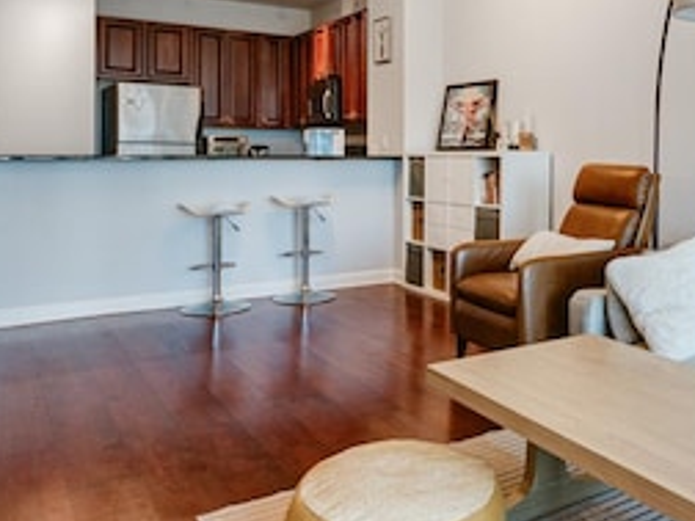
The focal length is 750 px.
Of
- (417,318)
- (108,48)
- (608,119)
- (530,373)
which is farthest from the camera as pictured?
(108,48)

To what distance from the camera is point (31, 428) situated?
3499 mm

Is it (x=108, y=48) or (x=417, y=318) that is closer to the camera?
(x=417, y=318)

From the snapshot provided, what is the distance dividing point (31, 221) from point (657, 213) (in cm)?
384

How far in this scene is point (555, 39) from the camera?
441 cm

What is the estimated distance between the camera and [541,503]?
2.29 meters

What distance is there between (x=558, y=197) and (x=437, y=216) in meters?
1.02

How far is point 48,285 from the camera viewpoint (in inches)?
215

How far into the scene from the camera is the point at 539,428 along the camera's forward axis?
1796 millimetres

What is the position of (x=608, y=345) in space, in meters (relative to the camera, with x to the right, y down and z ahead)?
(0.86, 0.29, 2.41)

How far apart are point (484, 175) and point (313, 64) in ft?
11.1

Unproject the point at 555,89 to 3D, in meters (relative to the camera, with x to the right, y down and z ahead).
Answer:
(1.29, -1.06, 4.48)

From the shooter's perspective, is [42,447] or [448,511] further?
[42,447]

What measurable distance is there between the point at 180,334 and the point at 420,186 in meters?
1.90

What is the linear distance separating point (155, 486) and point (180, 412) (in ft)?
2.36

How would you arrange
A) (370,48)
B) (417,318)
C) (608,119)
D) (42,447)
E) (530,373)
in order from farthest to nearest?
(370,48)
(417,318)
(608,119)
(42,447)
(530,373)

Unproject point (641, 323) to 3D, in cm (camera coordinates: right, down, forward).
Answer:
(102, 23, 252)

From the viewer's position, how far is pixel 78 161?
5.36m

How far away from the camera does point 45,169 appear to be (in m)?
5.40

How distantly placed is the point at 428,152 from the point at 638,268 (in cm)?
313

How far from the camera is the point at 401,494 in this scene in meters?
1.84

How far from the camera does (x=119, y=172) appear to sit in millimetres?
5504

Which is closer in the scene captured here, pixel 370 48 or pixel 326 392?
pixel 326 392
